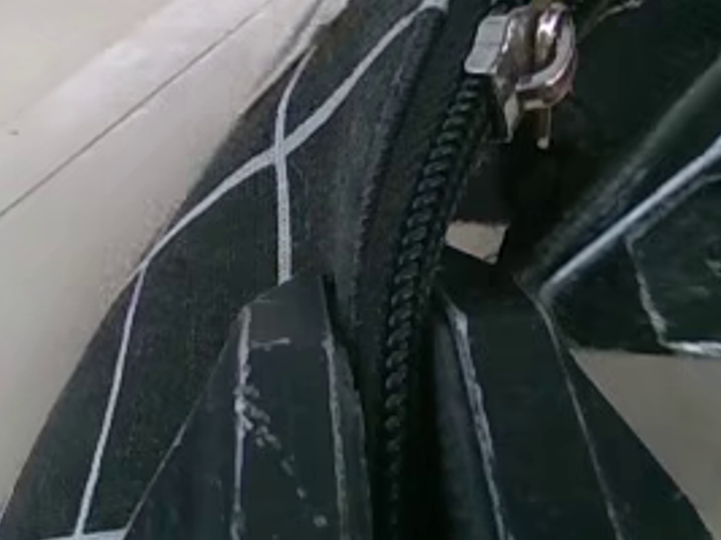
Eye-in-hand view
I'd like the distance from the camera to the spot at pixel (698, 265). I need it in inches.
3.6 inches.

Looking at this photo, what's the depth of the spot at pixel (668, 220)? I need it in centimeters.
9.1 centimeters.

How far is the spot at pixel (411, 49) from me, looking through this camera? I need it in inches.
3.6 inches.

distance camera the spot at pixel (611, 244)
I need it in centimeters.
9.5 centimeters.

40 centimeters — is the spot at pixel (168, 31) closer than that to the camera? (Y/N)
Y.

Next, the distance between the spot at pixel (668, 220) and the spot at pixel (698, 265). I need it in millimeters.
5 millimeters.

